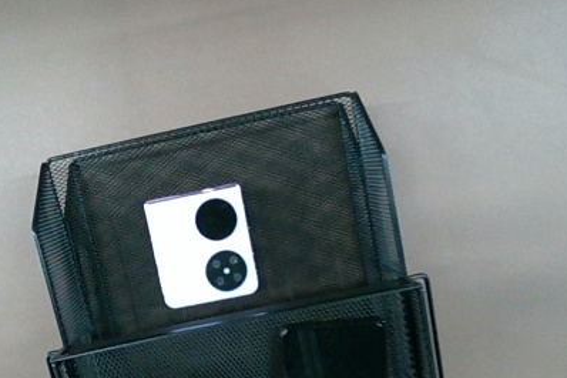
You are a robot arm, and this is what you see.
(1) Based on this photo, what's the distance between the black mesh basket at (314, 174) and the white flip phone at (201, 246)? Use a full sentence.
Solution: The Euclidean distance from the black mesh basket at (314, 174) to the white flip phone at (201, 246) measures 13.8 centimetres.
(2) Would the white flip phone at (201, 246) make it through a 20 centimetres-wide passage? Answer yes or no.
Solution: Yes
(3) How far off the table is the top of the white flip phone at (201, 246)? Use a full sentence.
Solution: The top of the white flip phone at (201, 246) is 8.7 centimetres above the table.
